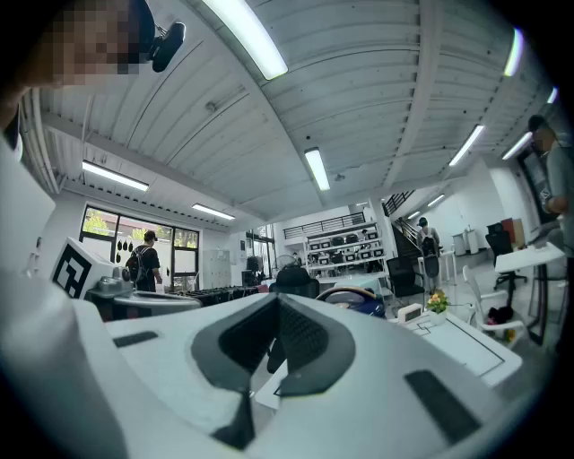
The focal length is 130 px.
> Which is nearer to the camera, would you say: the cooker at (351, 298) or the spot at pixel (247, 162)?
The closer one is the cooker at (351, 298).
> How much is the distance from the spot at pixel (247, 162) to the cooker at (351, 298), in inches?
Roughly 91.4 in in a straight line.
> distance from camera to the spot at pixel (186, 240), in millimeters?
It's 3941 mm away.
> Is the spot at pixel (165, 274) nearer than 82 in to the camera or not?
no
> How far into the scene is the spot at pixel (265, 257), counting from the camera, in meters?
Somewhere near 5.586 m.
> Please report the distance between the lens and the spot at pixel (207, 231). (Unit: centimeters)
The depth is 434.5 cm.
